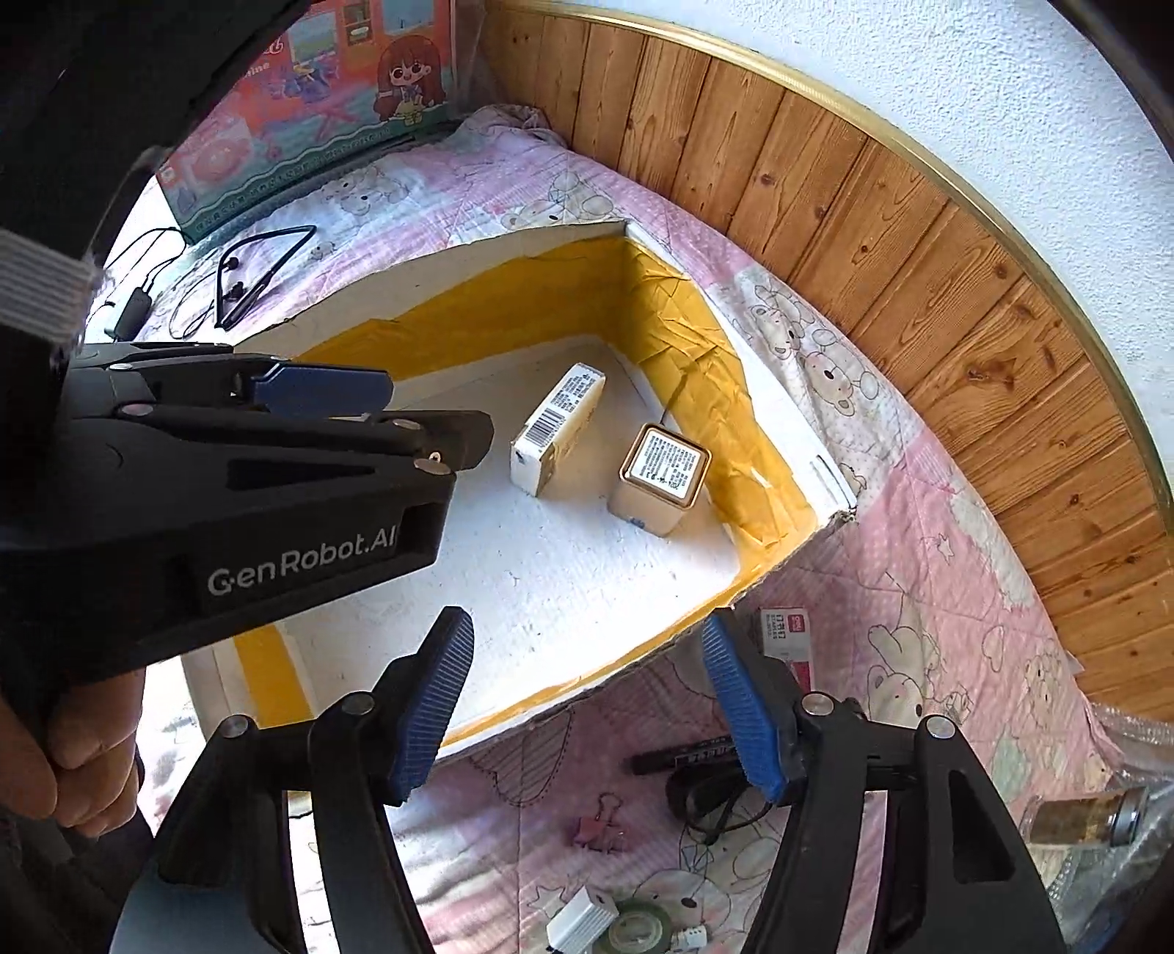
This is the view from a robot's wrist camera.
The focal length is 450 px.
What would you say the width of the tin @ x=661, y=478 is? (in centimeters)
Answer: 4.8 cm.
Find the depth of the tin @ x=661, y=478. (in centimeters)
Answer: 25.7 cm.
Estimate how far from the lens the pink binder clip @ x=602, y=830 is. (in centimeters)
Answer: 21.8 cm.
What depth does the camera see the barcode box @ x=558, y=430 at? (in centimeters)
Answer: 25.6 cm.
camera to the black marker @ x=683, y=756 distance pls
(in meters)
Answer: 0.232 m.
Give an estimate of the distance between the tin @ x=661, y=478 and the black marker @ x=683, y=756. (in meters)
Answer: 0.168 m.
